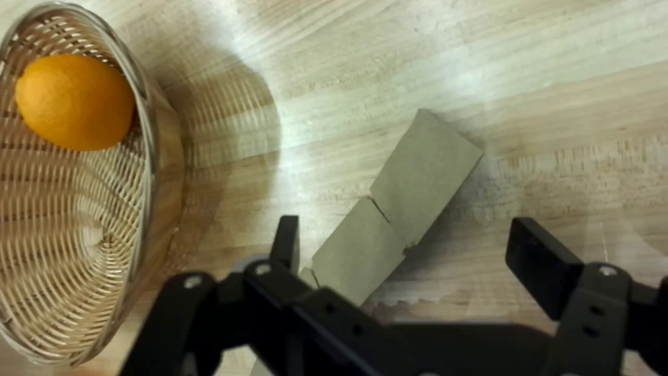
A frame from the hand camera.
Input: Give me the depth of the brown paper at pixel (425,175).
(1) 36.9 centimetres
(2) 16.9 centimetres
Output: 2
Input: Does the point at (540,335) or the point at (385,285) sit farther from the camera?
(1) the point at (540,335)
(2) the point at (385,285)
Output: 2
Input: What is the depth value of the point at (532,304)?
(1) 8.6 centimetres
(2) 4.1 centimetres
(3) 18.0 centimetres
Output: 3
Input: Estimate, in the real 3D scene, the distance from the brown paper at pixel (425,175) to the point at (249,101).
(1) 75.8 centimetres
(2) 11.7 centimetres
(3) 40.7 centimetres
(4) 21.8 centimetres
Output: 2
Input: need distance the point at (31,131) to the point at (540,335)
(1) 20.9 centimetres
(2) 31.4 centimetres
Output: 2
Input: How far into the scene is the point at (550,359), counting from the camera?
(1) 7.3 centimetres
(2) 4.6 centimetres
Output: 1
Input: depth of the point at (147,115)
(1) 69.9 centimetres
(2) 18.3 centimetres
(3) 35.8 centimetres
Output: 2
